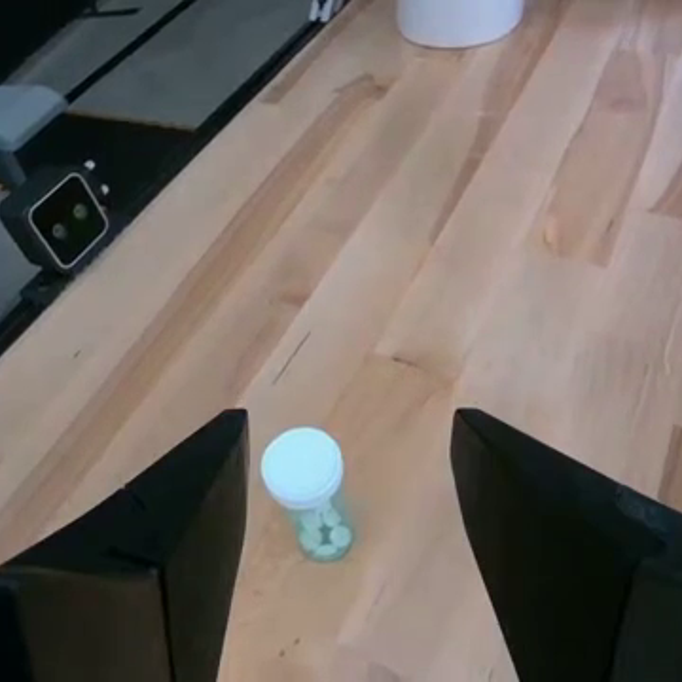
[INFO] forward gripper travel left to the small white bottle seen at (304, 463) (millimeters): 78
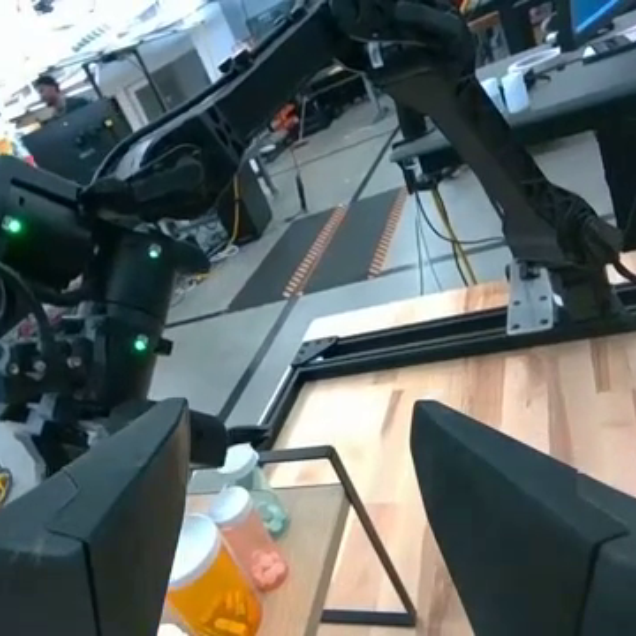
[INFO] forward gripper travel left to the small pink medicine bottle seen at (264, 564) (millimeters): 172
